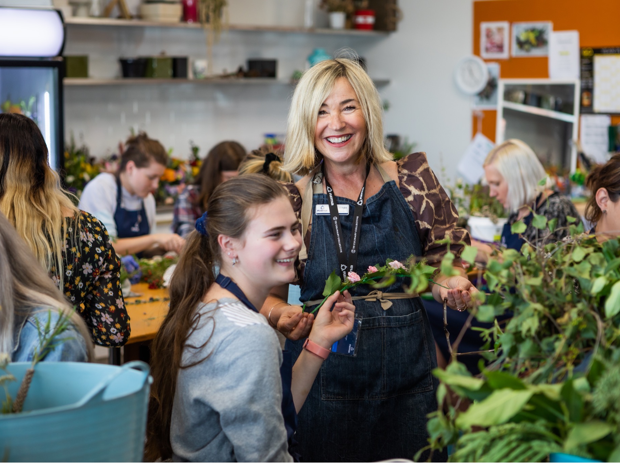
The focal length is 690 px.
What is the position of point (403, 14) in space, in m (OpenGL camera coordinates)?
(0.89, 2.07, -6.55)

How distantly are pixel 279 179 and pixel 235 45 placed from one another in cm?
364

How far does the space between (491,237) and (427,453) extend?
2.08 metres

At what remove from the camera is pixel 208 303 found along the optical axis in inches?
60.5

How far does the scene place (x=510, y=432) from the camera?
0.96 meters

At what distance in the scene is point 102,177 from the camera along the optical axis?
12.9ft

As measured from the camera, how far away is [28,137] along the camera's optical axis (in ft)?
6.67

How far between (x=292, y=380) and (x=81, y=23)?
13.6 feet

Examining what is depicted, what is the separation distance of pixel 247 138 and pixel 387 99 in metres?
1.48

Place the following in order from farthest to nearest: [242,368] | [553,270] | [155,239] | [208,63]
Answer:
[208,63]
[155,239]
[242,368]
[553,270]

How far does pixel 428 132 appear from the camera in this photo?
6.51m

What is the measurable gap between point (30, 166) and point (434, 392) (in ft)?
4.40

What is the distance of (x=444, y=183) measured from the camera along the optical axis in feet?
20.7

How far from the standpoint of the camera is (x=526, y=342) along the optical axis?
1.05 m

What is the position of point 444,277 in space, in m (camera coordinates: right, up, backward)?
(0.37, -0.12, -1.90)

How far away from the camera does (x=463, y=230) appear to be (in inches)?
76.7

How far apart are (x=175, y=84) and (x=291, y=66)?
1207 millimetres

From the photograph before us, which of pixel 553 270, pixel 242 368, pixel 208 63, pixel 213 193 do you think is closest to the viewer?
pixel 553 270

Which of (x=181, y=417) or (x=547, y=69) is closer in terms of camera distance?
(x=181, y=417)

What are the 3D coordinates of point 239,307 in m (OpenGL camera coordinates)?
(-0.15, -0.16, -1.50)

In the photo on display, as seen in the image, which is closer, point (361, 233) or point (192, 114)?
point (361, 233)

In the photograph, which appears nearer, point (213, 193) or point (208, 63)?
point (213, 193)

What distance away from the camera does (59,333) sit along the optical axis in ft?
3.84
